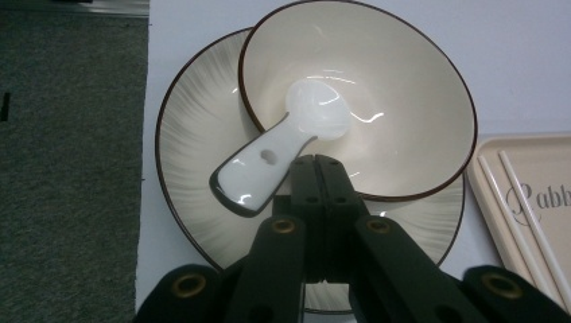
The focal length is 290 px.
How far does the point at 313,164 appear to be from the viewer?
0.374 feet

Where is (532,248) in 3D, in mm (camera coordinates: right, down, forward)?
(173, 61, 203)

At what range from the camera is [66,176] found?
2.614 ft

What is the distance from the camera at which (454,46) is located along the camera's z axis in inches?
11.15

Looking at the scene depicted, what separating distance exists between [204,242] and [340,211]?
83 millimetres

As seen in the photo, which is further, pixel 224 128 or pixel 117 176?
pixel 117 176

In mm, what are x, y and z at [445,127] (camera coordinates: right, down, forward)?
(85, -18, 155)

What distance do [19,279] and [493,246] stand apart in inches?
37.03

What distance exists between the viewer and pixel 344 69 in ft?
0.646

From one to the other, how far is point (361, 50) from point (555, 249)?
0.197 m

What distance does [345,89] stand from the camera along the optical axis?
202 millimetres

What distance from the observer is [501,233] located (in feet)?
0.620

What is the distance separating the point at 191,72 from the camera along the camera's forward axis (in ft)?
0.557

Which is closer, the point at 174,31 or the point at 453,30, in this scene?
the point at 174,31

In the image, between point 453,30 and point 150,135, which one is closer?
point 150,135

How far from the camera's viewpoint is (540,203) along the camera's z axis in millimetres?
221

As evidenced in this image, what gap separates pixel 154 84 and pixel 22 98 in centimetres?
96.5

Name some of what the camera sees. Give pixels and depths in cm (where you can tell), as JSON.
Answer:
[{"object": "white ceramic spoon", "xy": [283, 144]}, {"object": "cream ribbed saucer", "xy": [194, 147], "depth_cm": 16.7}]
